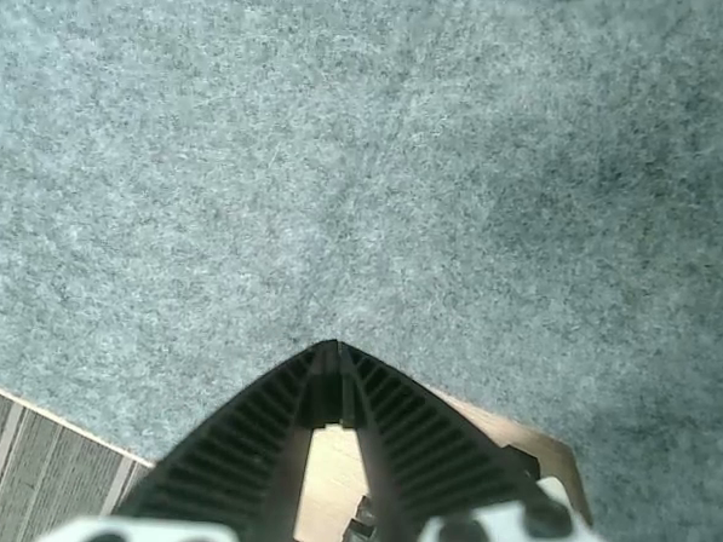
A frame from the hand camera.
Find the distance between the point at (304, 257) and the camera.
224 mm
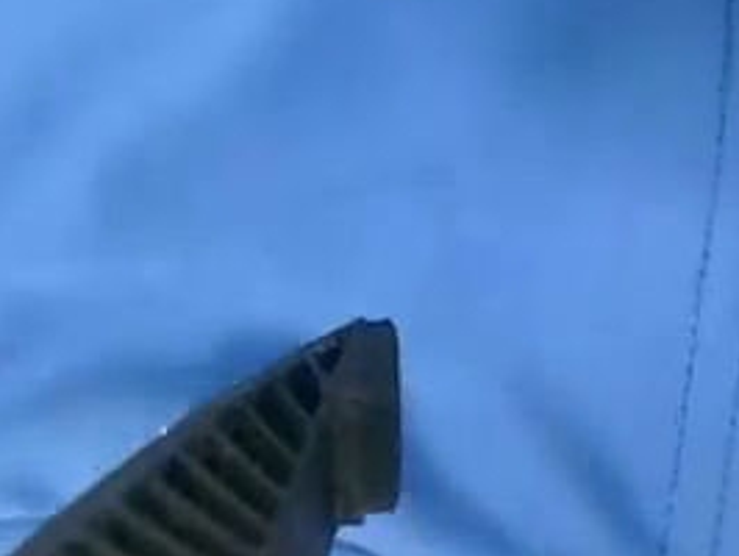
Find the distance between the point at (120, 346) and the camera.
165 mm
